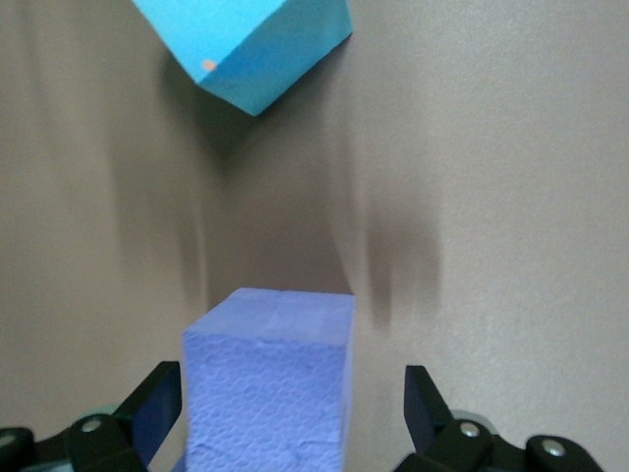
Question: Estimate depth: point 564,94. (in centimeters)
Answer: 15.5 cm

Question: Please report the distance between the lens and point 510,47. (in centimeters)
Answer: 15.6 cm

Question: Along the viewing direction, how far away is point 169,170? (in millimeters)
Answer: 189 mm

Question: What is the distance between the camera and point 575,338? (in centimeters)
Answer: 16.8 cm

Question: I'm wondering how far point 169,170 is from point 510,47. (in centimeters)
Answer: 16.3 cm

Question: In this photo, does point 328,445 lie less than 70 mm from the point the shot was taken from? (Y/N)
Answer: N

